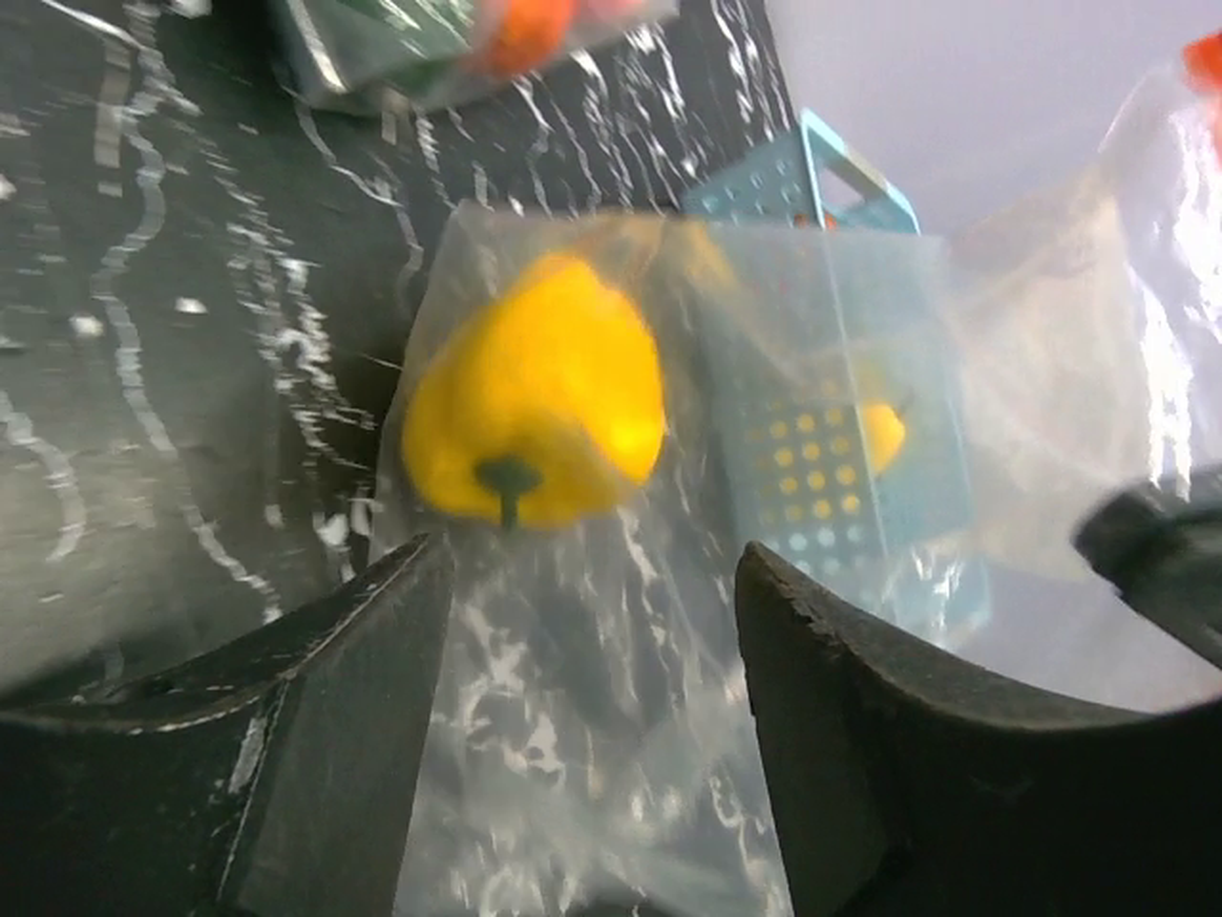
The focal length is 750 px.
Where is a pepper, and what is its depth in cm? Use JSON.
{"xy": [537, 411], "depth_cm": 20.2}
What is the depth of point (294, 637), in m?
0.092
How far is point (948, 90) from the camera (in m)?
0.630
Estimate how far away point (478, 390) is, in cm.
20.1
